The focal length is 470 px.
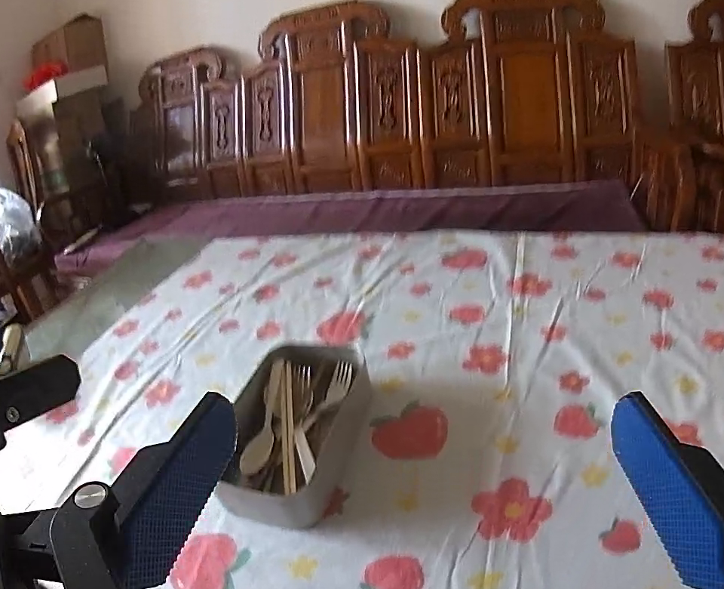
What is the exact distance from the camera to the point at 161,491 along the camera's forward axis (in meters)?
0.09

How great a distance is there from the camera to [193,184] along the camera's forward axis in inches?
72.91

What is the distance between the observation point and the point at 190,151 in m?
1.83

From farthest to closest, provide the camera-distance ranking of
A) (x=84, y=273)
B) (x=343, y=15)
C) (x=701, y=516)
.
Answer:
(x=84, y=273) > (x=343, y=15) > (x=701, y=516)

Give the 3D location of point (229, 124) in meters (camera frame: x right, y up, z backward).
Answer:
(-0.541, 0.661, -1.711)

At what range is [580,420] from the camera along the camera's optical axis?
422 millimetres

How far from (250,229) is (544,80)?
1.02 m

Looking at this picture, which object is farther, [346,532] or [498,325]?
[498,325]

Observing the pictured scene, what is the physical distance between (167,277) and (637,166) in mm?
1287

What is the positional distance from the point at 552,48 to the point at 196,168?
144.6 centimetres

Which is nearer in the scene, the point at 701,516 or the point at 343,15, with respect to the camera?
the point at 701,516

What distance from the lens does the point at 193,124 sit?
178.1cm

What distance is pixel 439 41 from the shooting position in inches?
53.39

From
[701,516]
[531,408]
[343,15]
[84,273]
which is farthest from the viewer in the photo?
[84,273]

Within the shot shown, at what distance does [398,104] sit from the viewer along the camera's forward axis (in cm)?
143.4

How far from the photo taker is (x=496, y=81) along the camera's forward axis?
1.29 metres

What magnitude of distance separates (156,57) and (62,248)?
3.058 ft

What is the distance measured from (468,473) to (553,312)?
0.932ft

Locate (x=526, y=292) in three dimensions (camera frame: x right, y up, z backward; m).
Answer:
(0.238, 0.001, -0.646)

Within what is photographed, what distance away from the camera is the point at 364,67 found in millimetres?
1437

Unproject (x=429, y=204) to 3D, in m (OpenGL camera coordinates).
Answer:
(0.196, 0.264, -1.336)

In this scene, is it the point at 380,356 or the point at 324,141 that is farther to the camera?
the point at 324,141

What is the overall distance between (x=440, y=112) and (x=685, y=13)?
0.90 meters
